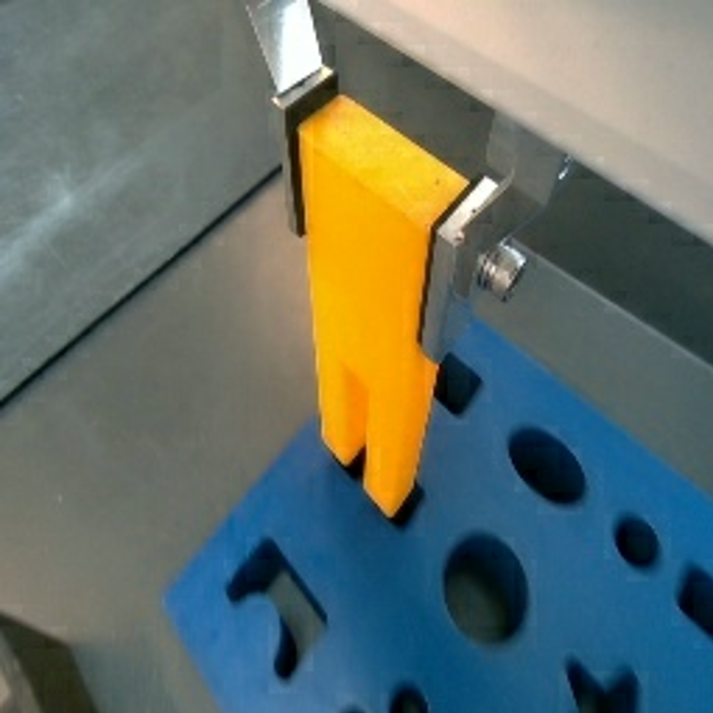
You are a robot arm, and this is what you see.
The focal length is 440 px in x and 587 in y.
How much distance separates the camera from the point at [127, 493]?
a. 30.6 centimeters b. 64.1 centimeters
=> a.
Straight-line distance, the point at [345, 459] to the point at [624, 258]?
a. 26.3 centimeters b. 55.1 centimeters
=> a.
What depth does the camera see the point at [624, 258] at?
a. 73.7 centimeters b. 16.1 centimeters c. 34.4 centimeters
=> c.
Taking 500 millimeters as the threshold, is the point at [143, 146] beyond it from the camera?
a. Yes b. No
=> b.
